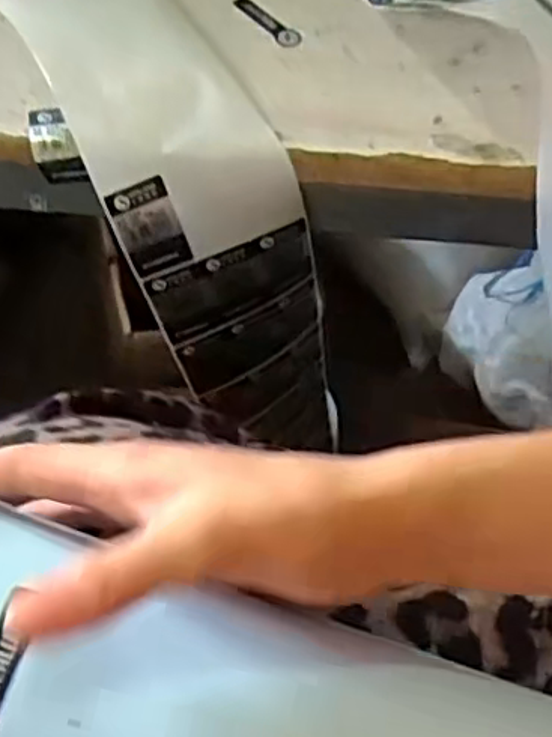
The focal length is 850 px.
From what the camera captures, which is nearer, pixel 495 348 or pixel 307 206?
pixel 307 206

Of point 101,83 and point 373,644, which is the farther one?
point 101,83

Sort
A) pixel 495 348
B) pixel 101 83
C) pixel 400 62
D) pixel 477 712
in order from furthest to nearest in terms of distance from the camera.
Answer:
pixel 495 348 > pixel 400 62 > pixel 101 83 > pixel 477 712

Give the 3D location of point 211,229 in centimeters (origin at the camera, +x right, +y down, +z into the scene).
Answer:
(-3.6, -7.6, 46.7)

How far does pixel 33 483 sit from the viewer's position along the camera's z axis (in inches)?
11.87

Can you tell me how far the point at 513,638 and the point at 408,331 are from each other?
0.71m

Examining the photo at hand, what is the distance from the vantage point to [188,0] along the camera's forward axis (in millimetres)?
520

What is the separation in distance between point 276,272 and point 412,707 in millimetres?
277

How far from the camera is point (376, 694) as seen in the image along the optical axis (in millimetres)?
285

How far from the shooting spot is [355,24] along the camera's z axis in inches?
20.11

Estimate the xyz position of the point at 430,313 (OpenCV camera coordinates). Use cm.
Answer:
(18.7, -6.7, 105.7)

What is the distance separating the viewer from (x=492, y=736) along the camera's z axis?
0.938ft

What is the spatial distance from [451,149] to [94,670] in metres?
0.32

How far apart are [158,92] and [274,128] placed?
0.217 ft

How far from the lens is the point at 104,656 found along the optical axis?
26.1cm

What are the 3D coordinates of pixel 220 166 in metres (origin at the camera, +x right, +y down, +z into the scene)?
(-0.030, -0.107, 0.452)

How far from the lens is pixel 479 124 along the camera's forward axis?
0.47m

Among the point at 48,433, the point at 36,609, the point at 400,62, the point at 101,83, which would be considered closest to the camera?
the point at 36,609

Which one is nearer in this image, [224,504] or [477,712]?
[224,504]

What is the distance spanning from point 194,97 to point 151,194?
0.211 ft

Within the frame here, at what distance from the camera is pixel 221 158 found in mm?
450

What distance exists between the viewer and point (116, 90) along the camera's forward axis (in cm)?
45.3

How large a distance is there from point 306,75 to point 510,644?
1.048ft
